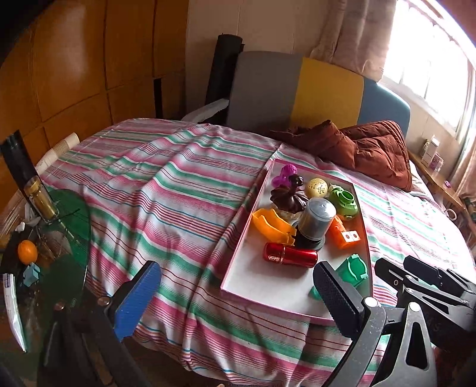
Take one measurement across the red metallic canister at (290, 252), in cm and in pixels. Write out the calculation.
Physical span ≈ 2.3 cm
Endpoints: (288, 264), (292, 246)
Span in pixels = √((292 − 288)² + (264 − 246)²) = 18 px
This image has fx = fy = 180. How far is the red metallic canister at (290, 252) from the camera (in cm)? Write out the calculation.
Depth = focal length × physical span / span in pixels = 180 × 2.3 / 18 = 23.0 cm
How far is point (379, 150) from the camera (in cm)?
44.7
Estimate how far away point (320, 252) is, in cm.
24.5
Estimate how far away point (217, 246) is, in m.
0.231
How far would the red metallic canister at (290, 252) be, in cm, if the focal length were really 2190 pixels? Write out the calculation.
Depth = focal length × physical span / span in pixels = 2190 × 2.3 / 18 = 279.8 cm
